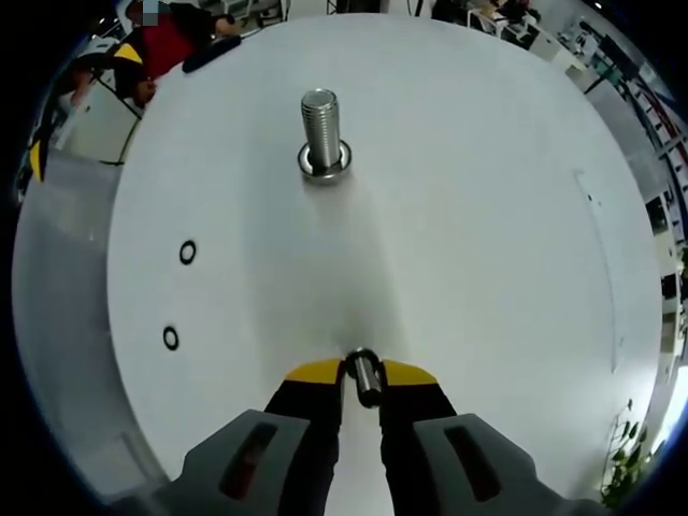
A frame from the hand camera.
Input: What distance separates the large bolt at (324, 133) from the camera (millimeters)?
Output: 108 mm
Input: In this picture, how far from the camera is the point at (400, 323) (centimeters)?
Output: 13.5 cm
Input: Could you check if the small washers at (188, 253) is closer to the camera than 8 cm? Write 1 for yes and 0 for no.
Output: 0
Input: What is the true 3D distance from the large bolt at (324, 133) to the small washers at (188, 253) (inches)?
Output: 5.1 in
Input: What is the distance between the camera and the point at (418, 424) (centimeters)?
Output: 5.6 cm
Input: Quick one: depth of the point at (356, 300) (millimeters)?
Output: 137 mm
